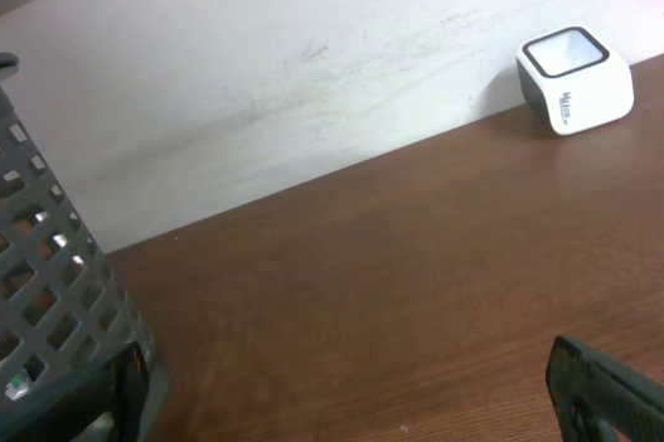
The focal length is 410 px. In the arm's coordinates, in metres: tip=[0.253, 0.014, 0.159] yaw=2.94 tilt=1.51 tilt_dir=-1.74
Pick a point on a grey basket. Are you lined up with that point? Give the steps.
Grey basket: pixel (42, 310)
Where the gripper would land if lowered straight down: below the picture
Error right in the picture ≈ -0.198 m
Error up in the picture ≈ 0.110 m
Picture right, in the arm's axes = (cos(yaw), sin(yaw)) = (cos(2.94), sin(2.94)) = (-0.980, 0.200)
Picture up, in the arm's axes = (-sin(yaw), cos(yaw)) = (-0.200, -0.980)
Move = error right × picture right + error up × picture up = -0.198 × (-0.980, 0.200) + 0.110 × (-0.200, -0.980) = (0.172, -0.147) m
Goal = tip + move = (0.253, 0.014) + (0.172, -0.147) = (0.425, -0.133) m
Length of the move = √(0.172² + (-0.147)²) = 0.226 m
Lined up (within 0.02 m)? 0.226 ≥ 0.02, so no
